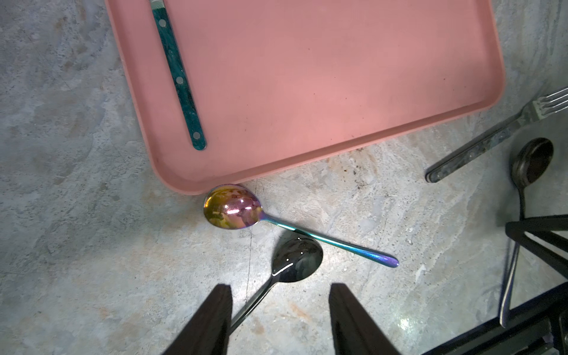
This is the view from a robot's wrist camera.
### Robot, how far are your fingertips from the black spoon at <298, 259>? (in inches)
about 3.5 inches

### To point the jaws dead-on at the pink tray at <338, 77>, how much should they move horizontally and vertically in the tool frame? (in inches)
2.3 inches to the right, 3.3 inches up

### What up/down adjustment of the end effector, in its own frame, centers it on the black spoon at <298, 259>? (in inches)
2.2 inches down

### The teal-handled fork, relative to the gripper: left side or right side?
left

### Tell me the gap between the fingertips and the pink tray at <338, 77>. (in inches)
about 7.7 inches

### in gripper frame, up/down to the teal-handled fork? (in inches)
3.2 inches up

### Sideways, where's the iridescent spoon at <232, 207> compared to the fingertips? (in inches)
1.6 inches to the left

